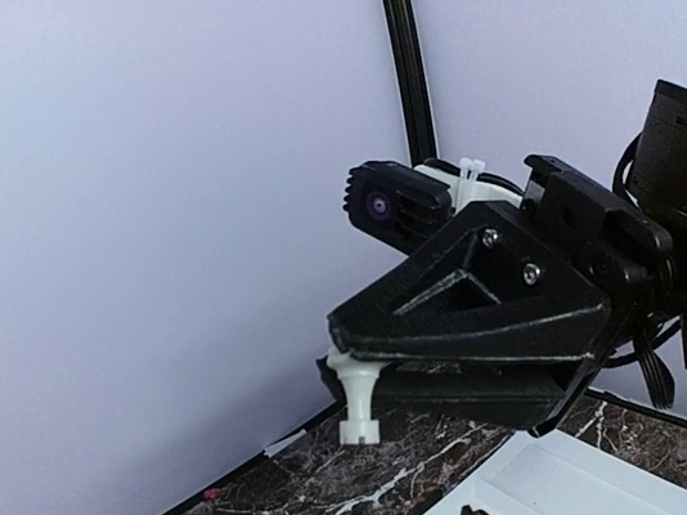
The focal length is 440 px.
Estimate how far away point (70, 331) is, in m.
0.38
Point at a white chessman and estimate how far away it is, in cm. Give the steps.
Position in the image: (357, 401)
Edge pixels: (349, 444), (357, 359)
Span in the image = √((357 − 349)² + (444 − 359)²) = 85 px
Physical span ≈ 2.4 cm
Depth = focal length × physical span ÷ span in the image = 440 × 2.4 ÷ 85 = 12.4 cm
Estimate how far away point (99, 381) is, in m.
0.40
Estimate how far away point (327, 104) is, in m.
0.52
